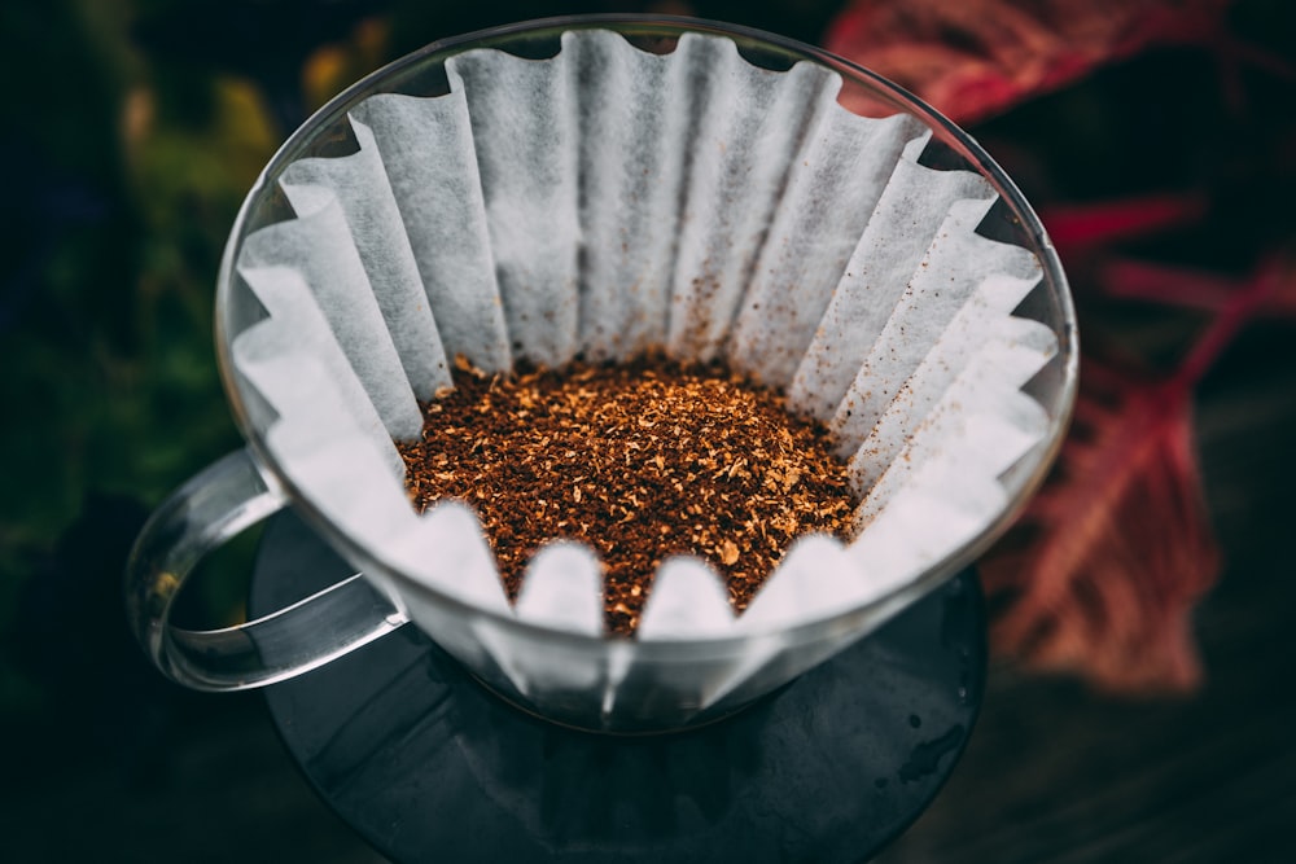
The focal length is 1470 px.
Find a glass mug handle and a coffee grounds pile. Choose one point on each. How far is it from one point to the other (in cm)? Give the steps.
Glass mug handle: at (253, 639), depth: about 19.7 cm
Coffee grounds pile: at (631, 473), depth: about 20.0 cm
Gap in the image plane: about 5.5 cm
Depth gap = 20.0 - 19.7 = 0.3 cm
Straight-line distance = sqrt(gap in the image plane^2 + depth gap^2) = sqrt(5.5^2 + 0.3^2) = 5.5 cm
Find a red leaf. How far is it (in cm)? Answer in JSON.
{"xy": [1111, 544], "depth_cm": 32.9}
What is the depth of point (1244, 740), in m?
0.368
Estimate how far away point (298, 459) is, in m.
0.170
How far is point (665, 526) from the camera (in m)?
0.196
